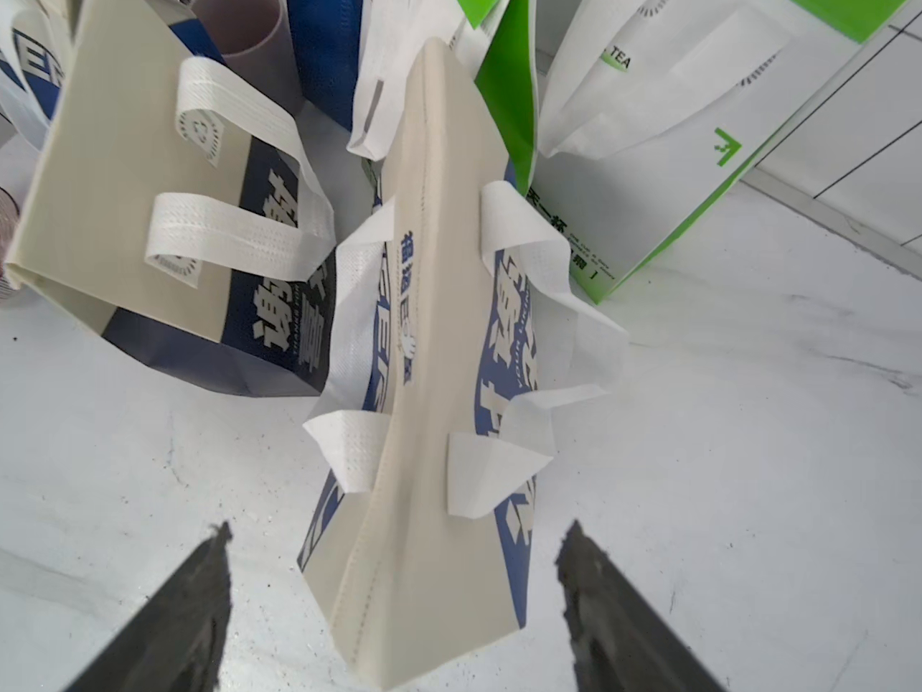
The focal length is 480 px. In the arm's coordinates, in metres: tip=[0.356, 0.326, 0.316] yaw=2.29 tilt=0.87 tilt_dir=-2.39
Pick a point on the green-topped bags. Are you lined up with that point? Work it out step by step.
Green-topped bags: at (697, 47)
Going straight down, the gripper lands at: (406, 549)
Offset right in the picture ≈ 0.138 m
Offset up in the picture ≈ 0.201 m
Picture right, in the arm's axes = (cos(yaw), sin(yaw)) = (cos(2.29), sin(2.29)) = (-0.659, 0.752)
Picture up, in the arm's axes = (-sin(yaw), cos(yaw)) = (-0.752, -0.659)
Move = offset right · picture right + offset up · picture up = 0.138 · (-0.659, 0.752) + 0.201 · (-0.752, -0.659) = (-0.242, -0.029) m
Goal = tip + move = (0.356, 0.326) + (-0.242, -0.029) = (0.114, 0.297) m
Distance to move = √((-0.242)² + (-0.029)²) = 0.244 m
Lined up (within 0.02 m)? 0.244 ≥ 0.02, so no
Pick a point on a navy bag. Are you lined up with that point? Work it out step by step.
Navy bag: at (144, 158)
Going straight down, the gripper lands at: (406, 549)
Offset right in the picture ≈ -0.107 m
Offset up in the picture ≈ 0.131 m
Picture right, in the arm's axes = (cos(yaw), sin(yaw)) = (cos(2.29), sin(2.29)) = (-0.659, 0.752)
Picture up, in the arm's axes = (-sin(yaw), cos(yaw)) = (-0.752, -0.659)
Move = offset right · picture right + offset up · picture up = -0.107 · (-0.659, 0.752) + 0.131 · (-0.752, -0.659) = (-0.028, -0.167) m
Goal = tip + move = (0.356, 0.326) + (-0.028, -0.167) = (0.328, 0.159) m
Distance to move = √((-0.028)² + (-0.167)²) = 0.169 m
Lined up (within 0.02 m)? 0.169 ≥ 0.02, so no
